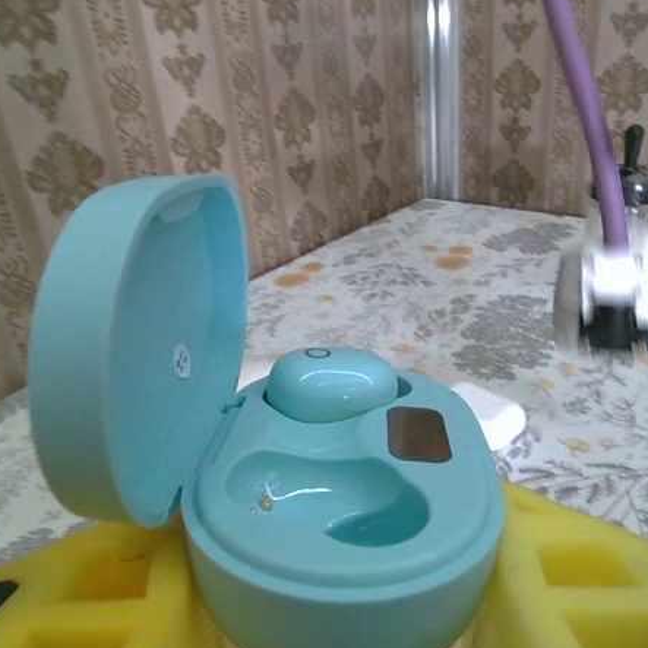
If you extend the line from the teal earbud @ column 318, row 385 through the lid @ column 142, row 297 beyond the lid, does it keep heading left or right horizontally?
Left.

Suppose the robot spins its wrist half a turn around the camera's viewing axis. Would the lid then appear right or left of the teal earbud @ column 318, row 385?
Right.

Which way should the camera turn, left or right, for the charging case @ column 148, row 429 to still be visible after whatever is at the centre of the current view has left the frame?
Left.

